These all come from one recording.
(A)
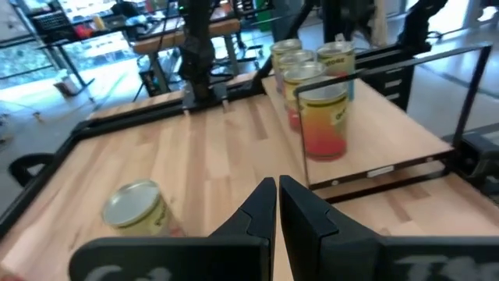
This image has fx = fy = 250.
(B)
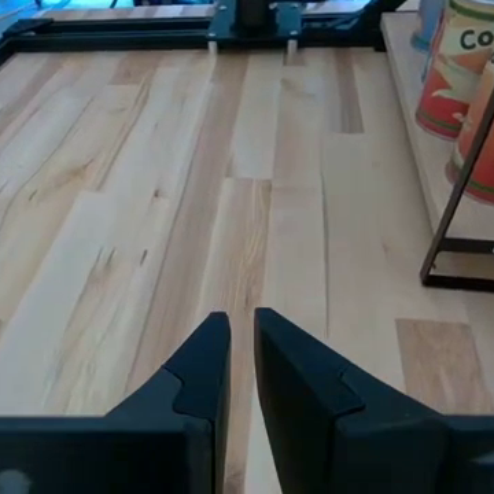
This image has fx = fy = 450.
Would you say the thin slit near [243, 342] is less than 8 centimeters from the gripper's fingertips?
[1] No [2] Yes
1
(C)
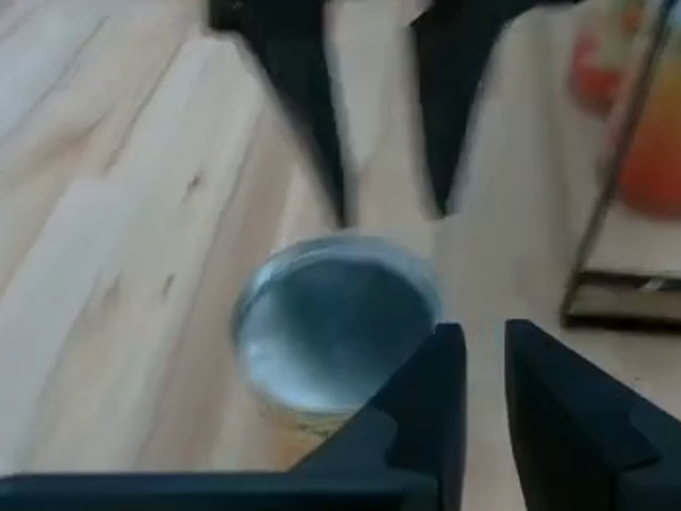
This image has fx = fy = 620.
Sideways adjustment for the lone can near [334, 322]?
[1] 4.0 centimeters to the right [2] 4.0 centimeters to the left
2
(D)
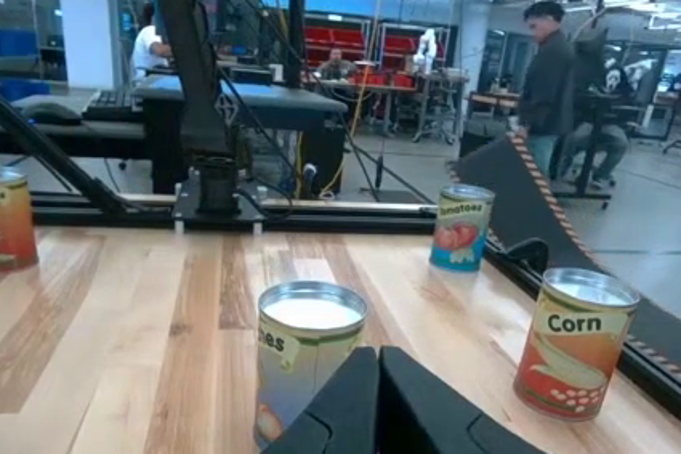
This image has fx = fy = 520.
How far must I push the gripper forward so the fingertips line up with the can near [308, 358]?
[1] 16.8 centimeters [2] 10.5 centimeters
1
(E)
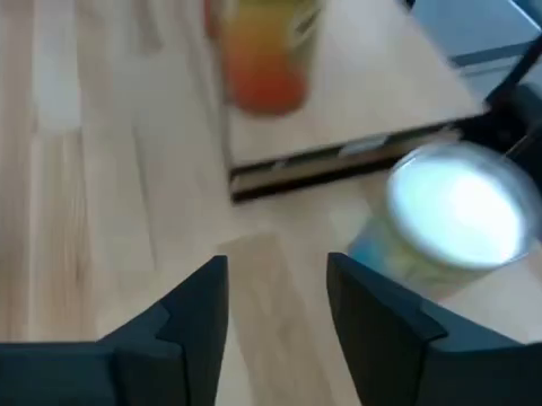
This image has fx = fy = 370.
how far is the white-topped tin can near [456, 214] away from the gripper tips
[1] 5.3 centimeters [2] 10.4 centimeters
2
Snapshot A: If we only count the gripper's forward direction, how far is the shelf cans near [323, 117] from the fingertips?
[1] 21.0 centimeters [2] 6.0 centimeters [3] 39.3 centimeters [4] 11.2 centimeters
1
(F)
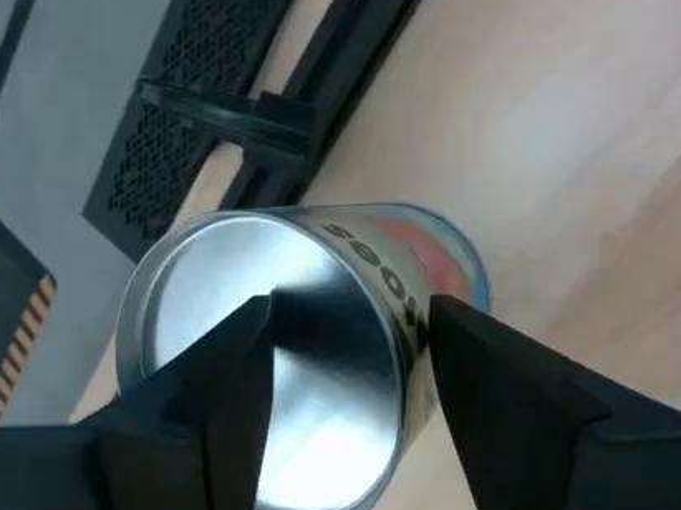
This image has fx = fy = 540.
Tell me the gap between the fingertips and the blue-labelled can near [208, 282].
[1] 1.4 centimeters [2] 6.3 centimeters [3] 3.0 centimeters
3
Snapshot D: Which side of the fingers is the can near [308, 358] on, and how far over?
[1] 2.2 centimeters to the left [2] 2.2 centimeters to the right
1
